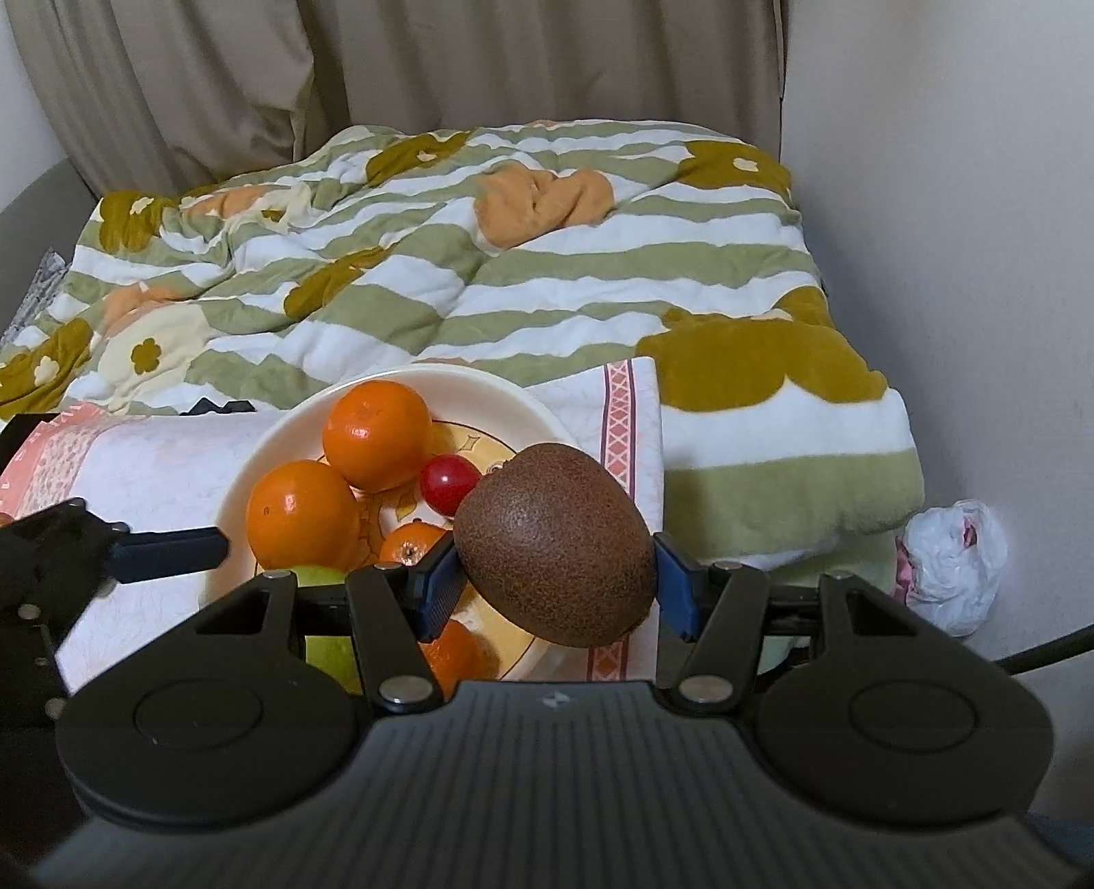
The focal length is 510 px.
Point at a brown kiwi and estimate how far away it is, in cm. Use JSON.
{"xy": [554, 545], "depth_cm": 11.8}
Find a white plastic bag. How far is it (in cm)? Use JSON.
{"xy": [952, 565], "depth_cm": 42.1}
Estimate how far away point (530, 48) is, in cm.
98.1
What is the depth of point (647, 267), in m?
0.640
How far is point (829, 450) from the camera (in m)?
0.347
